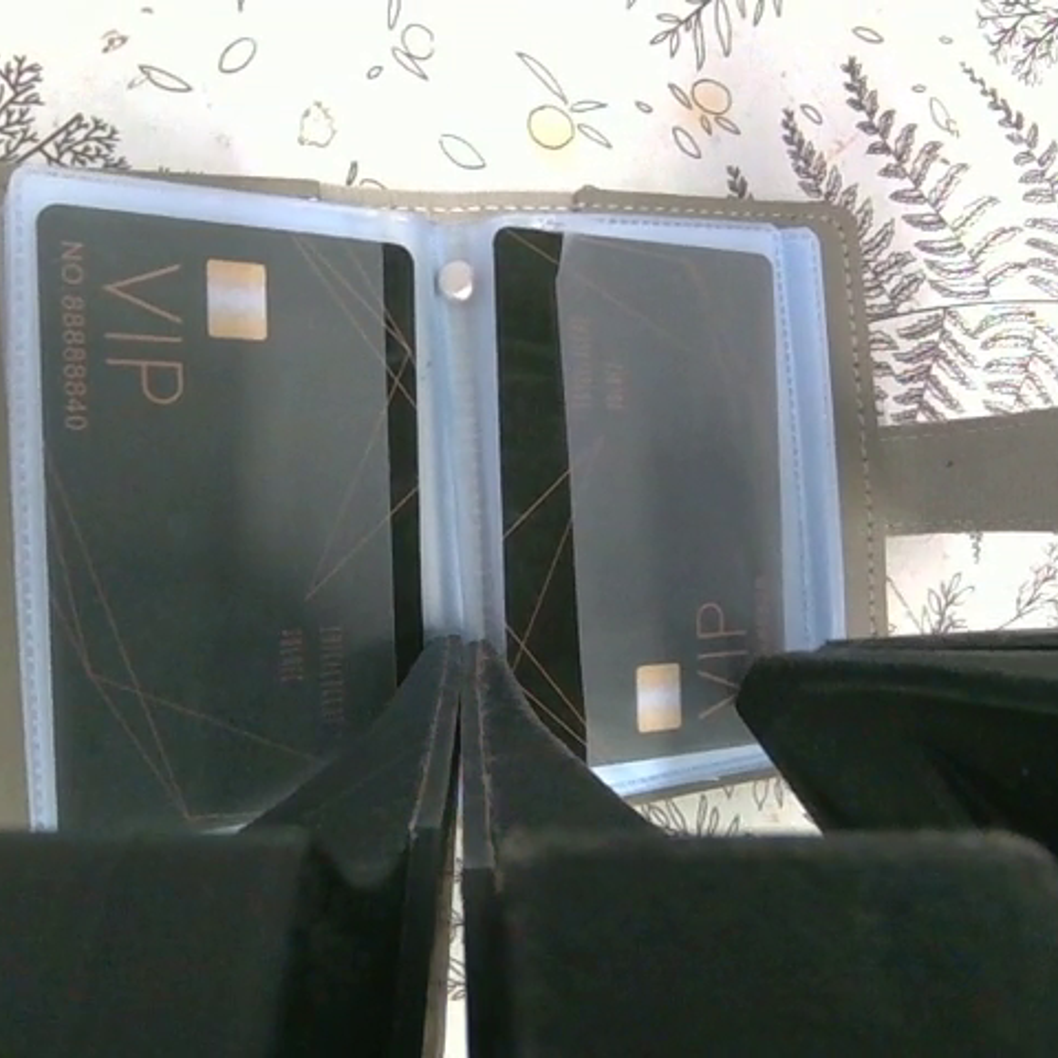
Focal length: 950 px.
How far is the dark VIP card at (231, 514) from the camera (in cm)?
13.2
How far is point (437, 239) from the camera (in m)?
0.15
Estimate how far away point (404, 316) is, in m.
0.14
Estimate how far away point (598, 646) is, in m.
0.15
